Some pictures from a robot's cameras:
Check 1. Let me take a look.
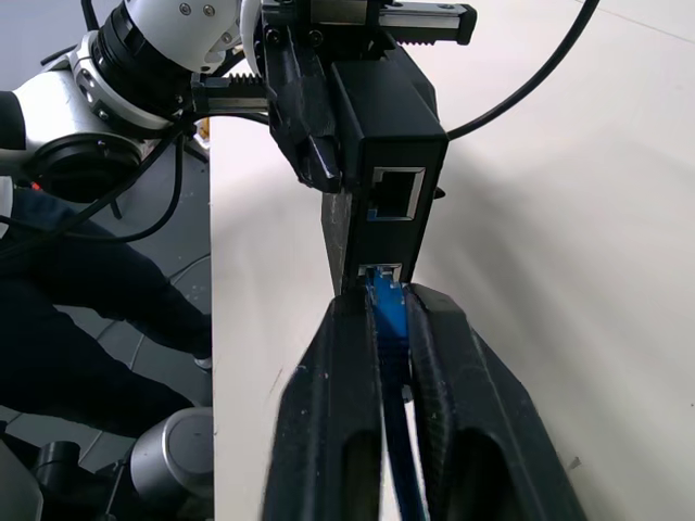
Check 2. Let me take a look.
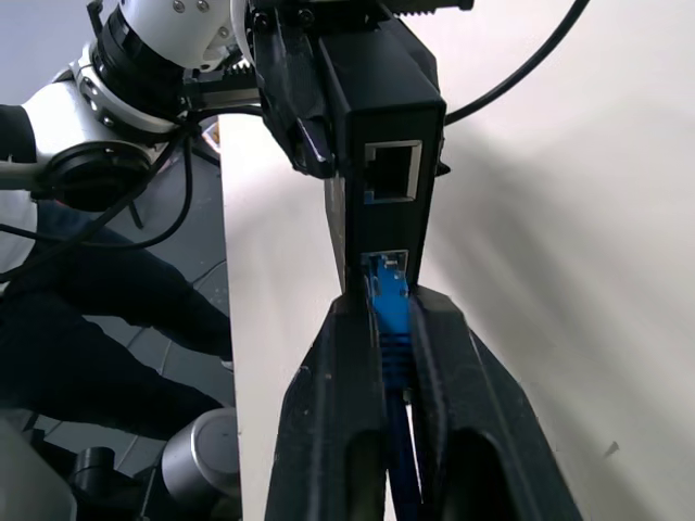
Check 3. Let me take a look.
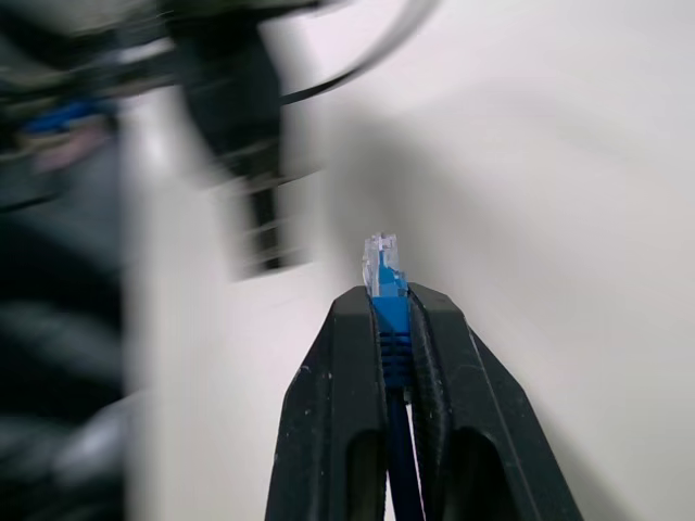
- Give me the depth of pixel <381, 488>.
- About 61 mm.
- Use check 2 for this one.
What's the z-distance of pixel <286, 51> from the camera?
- About 93 mm.
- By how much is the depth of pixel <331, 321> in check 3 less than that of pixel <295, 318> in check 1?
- 191 mm.
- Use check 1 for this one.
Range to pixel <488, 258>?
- About 242 mm.
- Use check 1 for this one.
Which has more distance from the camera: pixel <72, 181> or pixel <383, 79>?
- Pixel <72, 181>.
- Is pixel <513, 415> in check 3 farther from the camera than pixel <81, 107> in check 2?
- No.
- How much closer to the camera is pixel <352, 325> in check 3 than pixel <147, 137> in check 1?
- 187 mm.
